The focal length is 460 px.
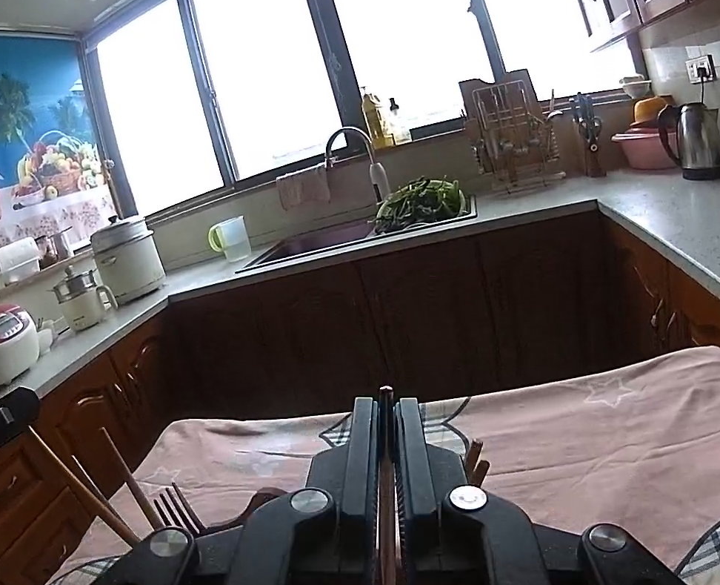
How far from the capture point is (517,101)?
145.1 centimetres

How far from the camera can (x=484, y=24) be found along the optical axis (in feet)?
5.452

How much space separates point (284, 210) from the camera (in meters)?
1.922

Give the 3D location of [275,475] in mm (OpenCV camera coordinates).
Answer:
(-100, 214, 500)

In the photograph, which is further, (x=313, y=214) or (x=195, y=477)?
(x=313, y=214)

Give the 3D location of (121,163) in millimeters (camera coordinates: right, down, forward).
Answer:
(-1345, -720, 2248)

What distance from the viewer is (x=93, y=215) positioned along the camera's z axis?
6.767 feet

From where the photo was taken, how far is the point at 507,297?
4.175 ft

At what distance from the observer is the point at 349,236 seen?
1602 millimetres

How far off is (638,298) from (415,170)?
1051 mm

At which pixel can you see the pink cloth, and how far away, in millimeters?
(667, 451), 338 millimeters

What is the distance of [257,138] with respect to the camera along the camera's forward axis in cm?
208.0

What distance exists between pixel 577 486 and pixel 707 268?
1.373ft

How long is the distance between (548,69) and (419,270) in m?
1.149

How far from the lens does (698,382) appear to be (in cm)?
39.4

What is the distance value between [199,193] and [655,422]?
7.395ft

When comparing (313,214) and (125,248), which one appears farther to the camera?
(313,214)

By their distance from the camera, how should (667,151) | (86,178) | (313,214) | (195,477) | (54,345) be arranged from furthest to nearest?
(86,178)
(313,214)
(54,345)
(667,151)
(195,477)

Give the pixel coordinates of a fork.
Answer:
[178, 506]

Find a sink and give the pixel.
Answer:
(311, 239)
